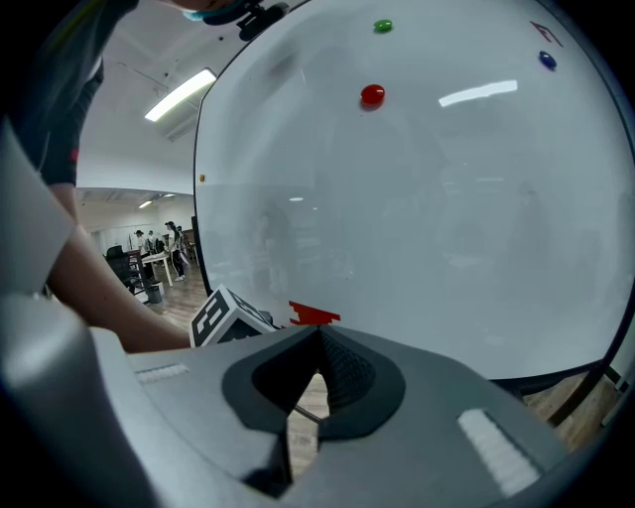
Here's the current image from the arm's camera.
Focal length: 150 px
The spot at column 245, row 195 lies at a distance from the board @ column 445, row 199 of about 337 millimeters.
Of the spot at column 317, row 177 and the board @ column 445, row 199, the lower depth value goes to the board @ column 445, row 199.
Along the camera's viewing axis, the spot at column 245, row 195 is 291 millimeters out.
The distance from the camera to the spot at column 417, row 168 is 125 millimeters.
Between the spot at column 430, row 323 and the spot at column 291, row 315, the object deeper in the scene is the spot at column 291, row 315.
Measured in 3D, the distance from the spot at column 317, row 177 to the spot at column 417, row 168 is 123 millimeters.
Between the spot at column 335, row 367 and the spot at column 291, row 315, the distance is 218 millimeters.
